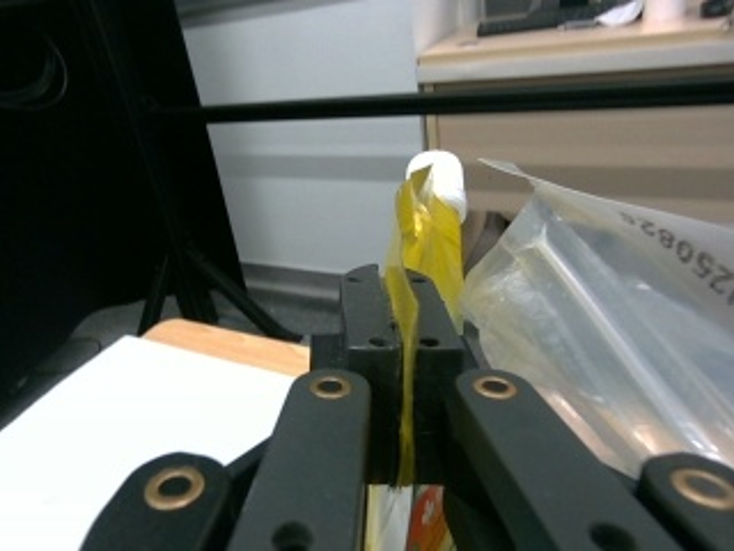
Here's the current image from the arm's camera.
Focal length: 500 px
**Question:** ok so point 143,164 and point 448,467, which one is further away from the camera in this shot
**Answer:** That's point 143,164.

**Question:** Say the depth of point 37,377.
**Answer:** Approximately 4.8 ft.

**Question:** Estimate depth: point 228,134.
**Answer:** It's roughly 5.0 ft from the lens.

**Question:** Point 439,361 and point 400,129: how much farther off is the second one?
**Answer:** Approximately 4.1 ft.

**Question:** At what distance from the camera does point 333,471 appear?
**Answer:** I'd estimate 0.2 ft.

